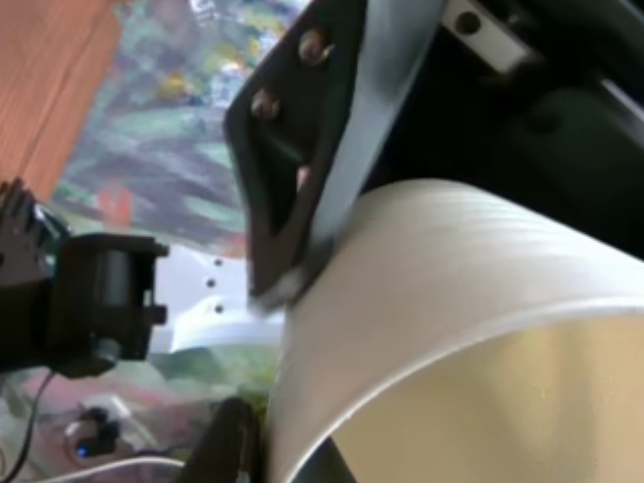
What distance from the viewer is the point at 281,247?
11.9 centimetres

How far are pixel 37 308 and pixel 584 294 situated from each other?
41.1cm

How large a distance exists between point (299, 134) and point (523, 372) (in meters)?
0.070

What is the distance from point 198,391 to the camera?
5.244 ft

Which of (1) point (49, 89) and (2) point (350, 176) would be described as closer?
(2) point (350, 176)

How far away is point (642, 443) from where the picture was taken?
0.114m

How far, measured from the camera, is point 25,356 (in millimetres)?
422

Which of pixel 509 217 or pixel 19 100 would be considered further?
pixel 19 100

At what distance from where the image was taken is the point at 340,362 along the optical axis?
0.248 ft

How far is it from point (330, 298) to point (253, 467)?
0.026 meters

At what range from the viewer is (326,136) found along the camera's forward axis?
0.406 ft

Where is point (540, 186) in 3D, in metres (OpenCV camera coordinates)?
(0.053, -0.014, 0.166)

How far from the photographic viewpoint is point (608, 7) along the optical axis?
0.479ft

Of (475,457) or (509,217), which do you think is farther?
(475,457)

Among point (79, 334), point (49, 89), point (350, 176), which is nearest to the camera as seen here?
point (350, 176)

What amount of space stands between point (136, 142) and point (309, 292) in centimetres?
99.1

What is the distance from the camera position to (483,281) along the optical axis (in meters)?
0.074

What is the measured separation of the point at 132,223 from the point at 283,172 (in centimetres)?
106.3

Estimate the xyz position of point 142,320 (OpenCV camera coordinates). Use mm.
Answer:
(-111, 48, 401)

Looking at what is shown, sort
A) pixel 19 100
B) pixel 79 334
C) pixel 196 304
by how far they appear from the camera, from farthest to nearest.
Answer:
pixel 19 100 → pixel 196 304 → pixel 79 334

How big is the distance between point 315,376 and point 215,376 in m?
1.531

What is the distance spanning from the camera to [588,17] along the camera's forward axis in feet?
0.494

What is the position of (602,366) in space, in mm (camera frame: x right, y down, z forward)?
(47, 21, 117)
